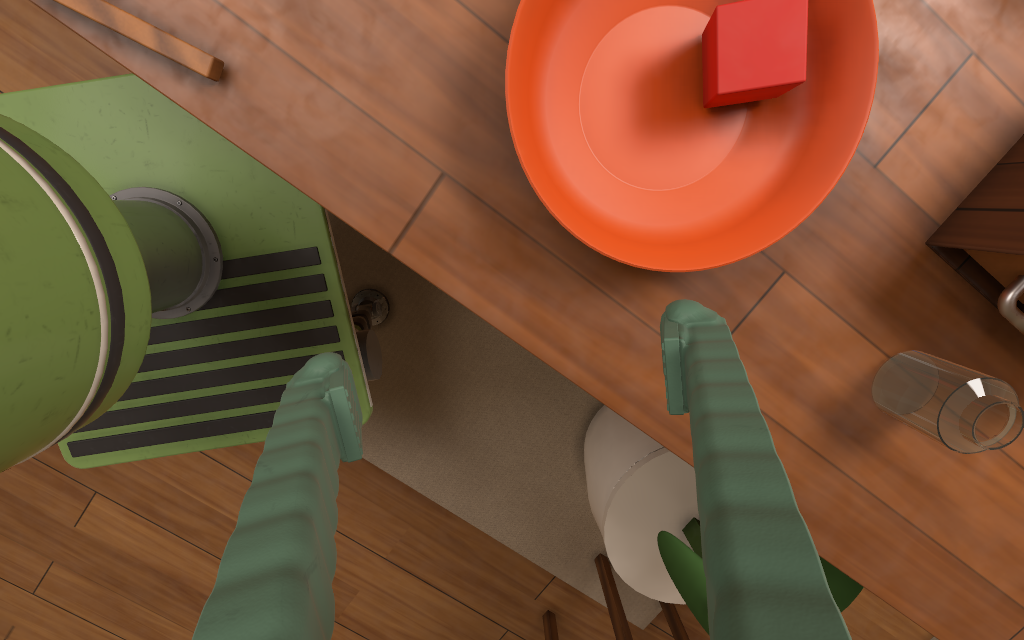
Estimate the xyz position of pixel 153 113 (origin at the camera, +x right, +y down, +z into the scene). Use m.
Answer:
(-0.510, -0.294, 0.702)

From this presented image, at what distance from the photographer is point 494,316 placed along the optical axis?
477 millimetres

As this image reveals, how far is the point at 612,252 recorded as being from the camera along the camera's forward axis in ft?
1.30

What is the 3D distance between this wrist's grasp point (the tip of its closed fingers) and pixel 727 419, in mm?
121

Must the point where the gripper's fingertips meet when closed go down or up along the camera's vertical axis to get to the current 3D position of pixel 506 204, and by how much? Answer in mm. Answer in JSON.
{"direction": "up", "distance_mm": 128}

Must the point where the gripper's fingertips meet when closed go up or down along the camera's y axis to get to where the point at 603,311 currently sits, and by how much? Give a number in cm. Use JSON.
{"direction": "up", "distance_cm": 3.0}

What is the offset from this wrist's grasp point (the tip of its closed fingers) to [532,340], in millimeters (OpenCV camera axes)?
(22, -2, 251)

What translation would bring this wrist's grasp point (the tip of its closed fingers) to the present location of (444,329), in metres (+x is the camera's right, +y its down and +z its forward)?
(-0.178, 0.003, 1.082)

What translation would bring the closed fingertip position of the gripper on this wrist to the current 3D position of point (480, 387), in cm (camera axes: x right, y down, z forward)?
(-8.5, 16.4, 112.4)

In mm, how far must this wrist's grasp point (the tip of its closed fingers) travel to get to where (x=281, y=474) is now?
117

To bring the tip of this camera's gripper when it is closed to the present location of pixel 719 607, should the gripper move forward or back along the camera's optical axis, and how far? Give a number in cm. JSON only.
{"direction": "back", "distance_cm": 15.6}

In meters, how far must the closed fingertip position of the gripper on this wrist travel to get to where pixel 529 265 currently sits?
0.24

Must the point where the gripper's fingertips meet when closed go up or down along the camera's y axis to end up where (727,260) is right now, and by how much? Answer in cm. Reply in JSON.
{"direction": "up", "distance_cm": 7.0}

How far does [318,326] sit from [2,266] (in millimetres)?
442

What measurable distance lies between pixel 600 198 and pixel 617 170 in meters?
0.03

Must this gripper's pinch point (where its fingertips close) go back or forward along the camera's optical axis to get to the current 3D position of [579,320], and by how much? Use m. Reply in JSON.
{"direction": "forward", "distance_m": 0.248}

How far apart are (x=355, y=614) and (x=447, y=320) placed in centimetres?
99.0

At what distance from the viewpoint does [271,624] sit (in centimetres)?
8.4

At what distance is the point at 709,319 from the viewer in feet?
0.67

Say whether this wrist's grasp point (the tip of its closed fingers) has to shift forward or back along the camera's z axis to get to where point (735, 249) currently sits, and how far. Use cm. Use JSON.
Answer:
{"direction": "forward", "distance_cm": 17.4}
